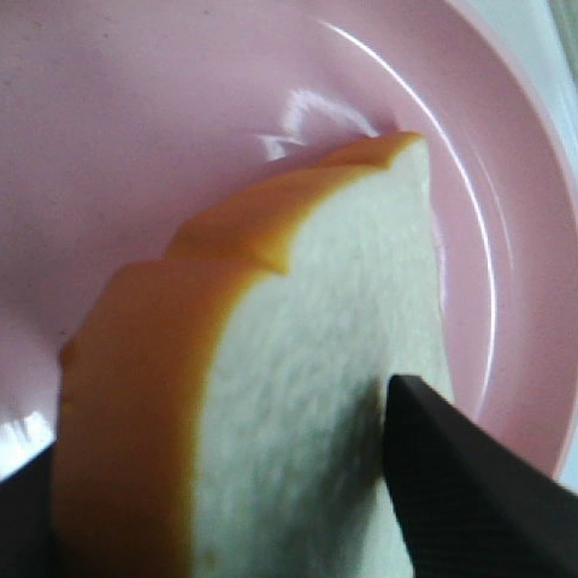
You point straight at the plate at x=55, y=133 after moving 48 millimeters to the left and 51 millimeters up.
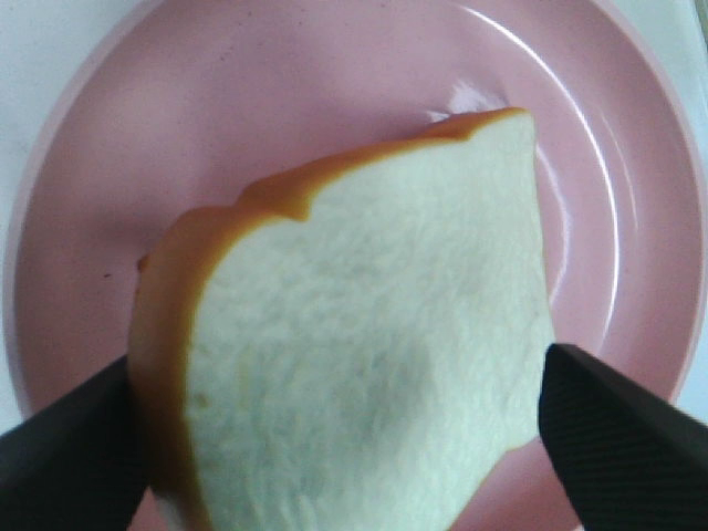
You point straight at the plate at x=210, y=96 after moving 40 millimeters to the left and 55 millimeters up.
